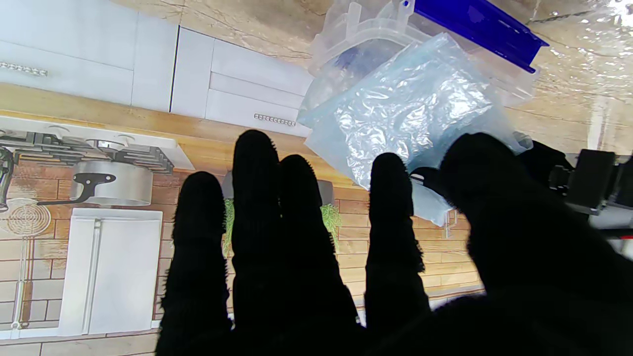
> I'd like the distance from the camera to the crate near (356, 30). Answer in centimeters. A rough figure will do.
19
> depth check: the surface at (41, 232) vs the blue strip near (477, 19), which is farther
surface at (41, 232)
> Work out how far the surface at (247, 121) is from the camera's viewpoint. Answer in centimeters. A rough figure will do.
47
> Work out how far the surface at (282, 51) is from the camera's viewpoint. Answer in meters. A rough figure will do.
0.42
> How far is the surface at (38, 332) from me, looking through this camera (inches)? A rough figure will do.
14
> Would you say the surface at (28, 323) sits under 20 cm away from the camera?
No.
